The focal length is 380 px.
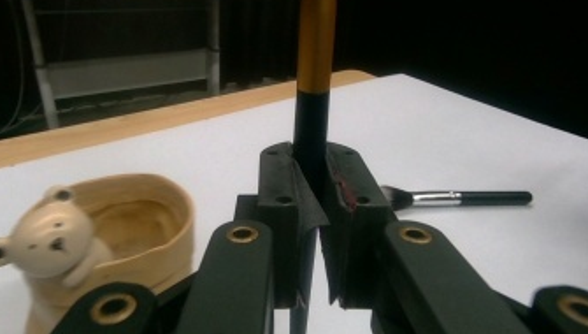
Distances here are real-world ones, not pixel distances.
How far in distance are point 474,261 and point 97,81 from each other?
1608 mm

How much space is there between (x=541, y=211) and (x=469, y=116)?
215mm

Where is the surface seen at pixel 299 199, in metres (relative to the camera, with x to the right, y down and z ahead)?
(0.001, 0.007, 0.084)

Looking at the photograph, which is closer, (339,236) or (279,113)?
(339,236)

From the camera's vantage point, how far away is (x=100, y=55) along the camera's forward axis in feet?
4.898

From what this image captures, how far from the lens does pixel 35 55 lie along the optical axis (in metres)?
1.280

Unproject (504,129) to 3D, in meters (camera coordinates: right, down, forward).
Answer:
(0.274, -0.050, 0.514)

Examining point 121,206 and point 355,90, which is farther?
point 355,90

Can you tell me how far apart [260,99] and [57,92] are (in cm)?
125.8

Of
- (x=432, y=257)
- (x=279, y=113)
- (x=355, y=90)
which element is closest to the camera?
(x=432, y=257)

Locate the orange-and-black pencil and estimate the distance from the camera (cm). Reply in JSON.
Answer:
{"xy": [315, 51], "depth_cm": 9.2}

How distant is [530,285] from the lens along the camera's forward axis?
0.274 metres

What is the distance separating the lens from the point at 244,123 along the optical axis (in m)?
0.444

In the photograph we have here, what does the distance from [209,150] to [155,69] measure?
144.6 cm

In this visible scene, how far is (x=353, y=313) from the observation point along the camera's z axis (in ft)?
0.774

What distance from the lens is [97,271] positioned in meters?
0.145

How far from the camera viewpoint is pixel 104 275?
0.482ft

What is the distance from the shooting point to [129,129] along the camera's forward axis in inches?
17.18
